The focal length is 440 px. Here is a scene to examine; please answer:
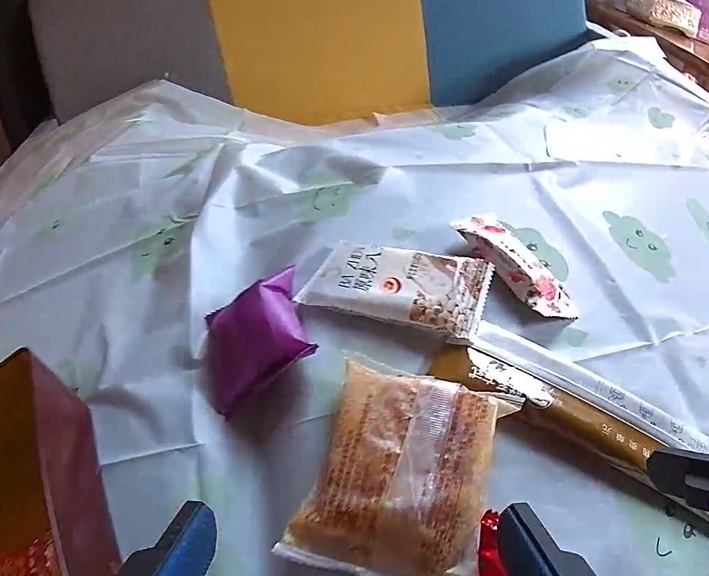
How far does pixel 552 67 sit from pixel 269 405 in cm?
86.7

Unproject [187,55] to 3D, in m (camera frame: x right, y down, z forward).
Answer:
(-0.308, -0.464, 0.716)

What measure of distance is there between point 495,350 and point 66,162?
0.57 metres

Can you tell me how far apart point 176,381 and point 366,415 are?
0.10 metres

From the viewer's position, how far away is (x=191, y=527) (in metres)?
0.09

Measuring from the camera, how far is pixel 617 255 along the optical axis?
0.807 feet

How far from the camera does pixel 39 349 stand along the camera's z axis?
0.792ft

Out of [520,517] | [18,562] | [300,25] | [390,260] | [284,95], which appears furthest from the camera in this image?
[284,95]

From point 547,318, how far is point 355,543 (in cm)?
14.8

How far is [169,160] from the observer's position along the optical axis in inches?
15.71

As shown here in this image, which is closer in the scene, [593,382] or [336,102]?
[593,382]

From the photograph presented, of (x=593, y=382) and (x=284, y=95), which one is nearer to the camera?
(x=593, y=382)

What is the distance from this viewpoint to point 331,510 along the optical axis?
5.44 inches

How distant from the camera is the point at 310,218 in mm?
275

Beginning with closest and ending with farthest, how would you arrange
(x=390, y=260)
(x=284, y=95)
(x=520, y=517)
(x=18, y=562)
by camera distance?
(x=520, y=517)
(x=18, y=562)
(x=390, y=260)
(x=284, y=95)

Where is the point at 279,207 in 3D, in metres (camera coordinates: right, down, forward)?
(-0.049, -0.055, 0.289)

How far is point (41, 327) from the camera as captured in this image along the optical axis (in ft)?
0.84

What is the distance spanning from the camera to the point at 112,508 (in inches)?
6.33

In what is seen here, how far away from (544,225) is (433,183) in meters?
0.08

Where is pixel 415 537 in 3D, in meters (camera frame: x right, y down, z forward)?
(0.021, 0.082, 0.129)

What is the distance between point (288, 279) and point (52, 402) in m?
0.13

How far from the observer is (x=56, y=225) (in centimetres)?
34.9
